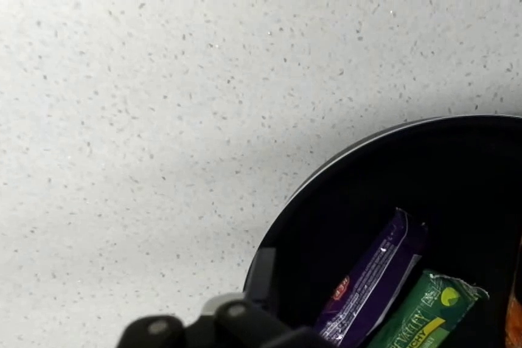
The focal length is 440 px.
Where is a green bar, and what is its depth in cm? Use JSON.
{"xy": [426, 317], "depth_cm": 32.5}
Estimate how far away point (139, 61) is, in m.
0.278
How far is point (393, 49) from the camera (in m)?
0.281
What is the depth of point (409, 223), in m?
0.298
